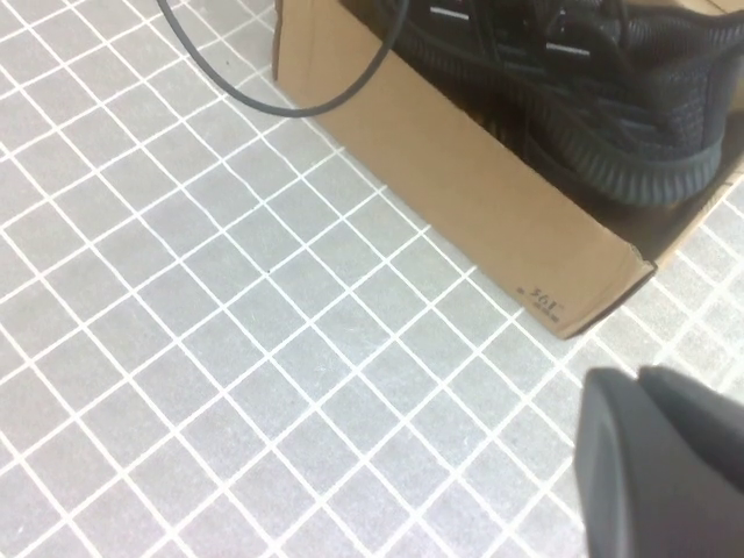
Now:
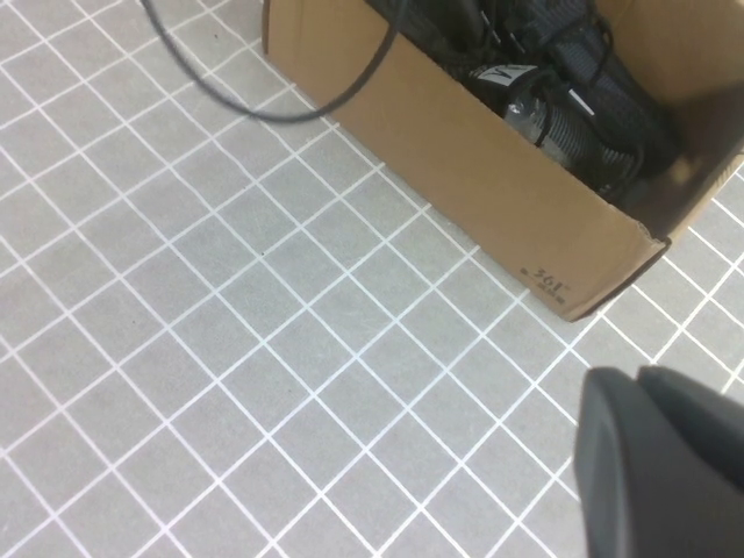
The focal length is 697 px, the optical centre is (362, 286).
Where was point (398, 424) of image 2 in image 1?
[395, 436]
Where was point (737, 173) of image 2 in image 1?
[725, 200]
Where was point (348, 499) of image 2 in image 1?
[347, 507]
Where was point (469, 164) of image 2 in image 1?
[466, 189]
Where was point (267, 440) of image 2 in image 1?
[271, 449]
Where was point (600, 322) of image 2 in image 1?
[590, 341]
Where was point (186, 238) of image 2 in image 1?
[196, 256]
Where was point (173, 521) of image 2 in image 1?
[180, 525]
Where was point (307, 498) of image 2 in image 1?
[308, 505]
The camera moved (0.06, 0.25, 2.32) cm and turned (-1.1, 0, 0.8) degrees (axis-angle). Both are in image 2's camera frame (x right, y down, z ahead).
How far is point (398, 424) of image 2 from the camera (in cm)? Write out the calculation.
In image 1: (395, 436)
Lens distortion: small
Without the rotation = (395, 436) rotated by (1.1, 0, -0.8) degrees = (397, 422)
Disparity in y = 422 - 424 = -2 px, too small to triangulate
Depth by eye ~ 45.2 cm
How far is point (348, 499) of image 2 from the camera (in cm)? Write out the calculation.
In image 1: (347, 507)
Lens distortion: small
Without the rotation = (347, 507) rotated by (1.1, 0, -0.8) degrees = (350, 493)
Disparity in y = 493 - 499 = -6 px, too small to triangulate
Depth by eye ~ 42.8 cm
